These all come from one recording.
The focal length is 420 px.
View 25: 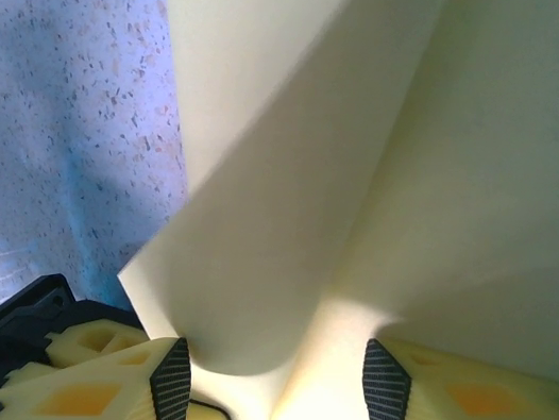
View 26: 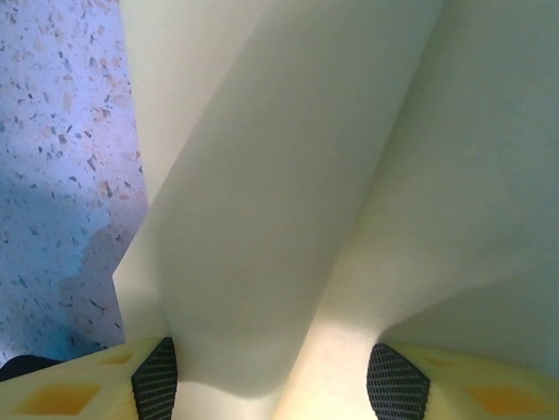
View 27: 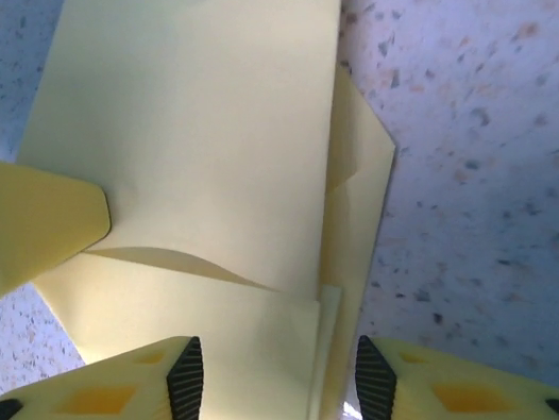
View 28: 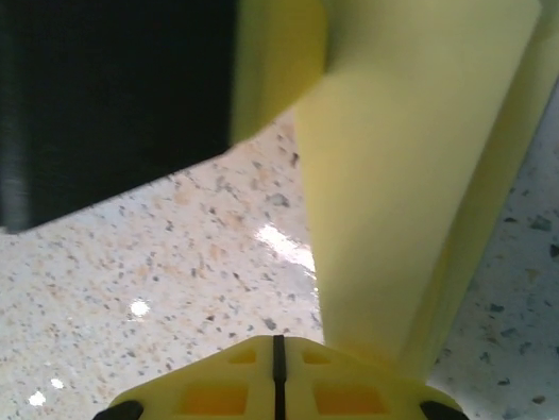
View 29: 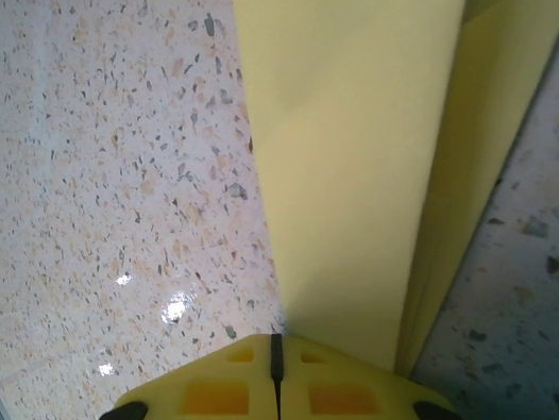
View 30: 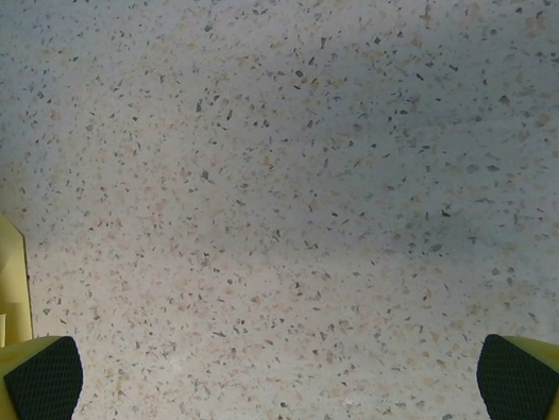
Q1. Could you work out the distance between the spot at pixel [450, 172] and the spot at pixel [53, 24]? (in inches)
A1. Roughly 8.4 inches

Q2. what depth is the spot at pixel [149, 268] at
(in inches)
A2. Roughly 7.5 inches

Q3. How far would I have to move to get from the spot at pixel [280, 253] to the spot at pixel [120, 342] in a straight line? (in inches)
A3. Roughly 3.5 inches

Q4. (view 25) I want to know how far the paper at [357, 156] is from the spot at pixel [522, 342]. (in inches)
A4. Roughly 1.7 inches

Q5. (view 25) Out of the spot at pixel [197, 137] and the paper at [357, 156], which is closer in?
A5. The paper at [357, 156]

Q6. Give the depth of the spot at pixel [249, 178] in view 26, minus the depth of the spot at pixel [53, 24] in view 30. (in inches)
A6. -5.5 inches

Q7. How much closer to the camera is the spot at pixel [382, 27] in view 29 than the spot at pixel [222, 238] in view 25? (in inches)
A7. 0.8 inches

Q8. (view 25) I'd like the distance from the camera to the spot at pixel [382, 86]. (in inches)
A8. Roughly 2.7 inches

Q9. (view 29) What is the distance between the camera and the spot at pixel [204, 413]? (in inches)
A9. Roughly 2.8 inches

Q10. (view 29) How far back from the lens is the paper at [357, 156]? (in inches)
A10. Roughly 2.9 inches

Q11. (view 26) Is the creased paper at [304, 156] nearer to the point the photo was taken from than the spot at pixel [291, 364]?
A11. Yep

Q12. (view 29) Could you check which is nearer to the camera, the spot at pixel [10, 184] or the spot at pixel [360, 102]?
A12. The spot at pixel [360, 102]

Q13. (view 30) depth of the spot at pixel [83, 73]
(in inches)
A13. Roughly 8.3 inches

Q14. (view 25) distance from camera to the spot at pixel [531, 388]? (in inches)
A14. Roughly 2.6 inches

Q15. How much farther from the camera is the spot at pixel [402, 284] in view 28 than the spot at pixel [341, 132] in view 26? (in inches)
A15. 0.8 inches

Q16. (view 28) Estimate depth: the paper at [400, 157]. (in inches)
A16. Roughly 3.6 inches

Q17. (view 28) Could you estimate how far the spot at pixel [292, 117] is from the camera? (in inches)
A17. Roughly 4.2 inches

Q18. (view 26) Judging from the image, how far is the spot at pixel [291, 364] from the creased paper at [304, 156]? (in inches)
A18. Roughly 2.0 inches

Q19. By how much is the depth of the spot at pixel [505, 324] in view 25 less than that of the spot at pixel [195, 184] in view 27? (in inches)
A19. 1.9 inches

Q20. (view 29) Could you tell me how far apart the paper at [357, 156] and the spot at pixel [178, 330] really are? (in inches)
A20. Roughly 3.1 inches

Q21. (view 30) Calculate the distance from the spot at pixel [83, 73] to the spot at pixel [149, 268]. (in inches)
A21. Roughly 4.2 inches

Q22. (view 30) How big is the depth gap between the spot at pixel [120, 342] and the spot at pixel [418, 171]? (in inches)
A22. Roughly 1.5 inches

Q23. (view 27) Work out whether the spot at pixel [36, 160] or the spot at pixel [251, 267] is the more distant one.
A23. The spot at pixel [36, 160]

